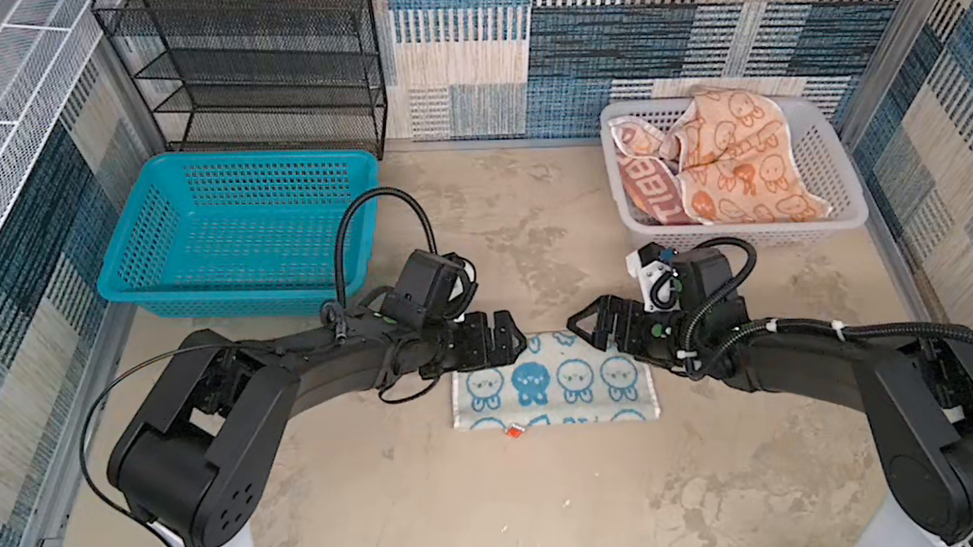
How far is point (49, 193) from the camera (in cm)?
95.3
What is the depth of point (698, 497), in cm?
85.9
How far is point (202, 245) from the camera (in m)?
1.106
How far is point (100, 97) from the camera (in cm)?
108.8
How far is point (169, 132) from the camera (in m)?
1.228
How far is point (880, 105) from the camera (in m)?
1.174
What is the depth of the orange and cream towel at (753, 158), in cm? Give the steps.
Opposite edges: (753, 93), (753, 224)
Physical span: about 21.1 cm
Span in pixels = 224 - 93 = 131 px
Focal length: about 720 px
Depth = focal length * physical span / span in pixels = 720 * 21.1 / 131 = 116.0 cm
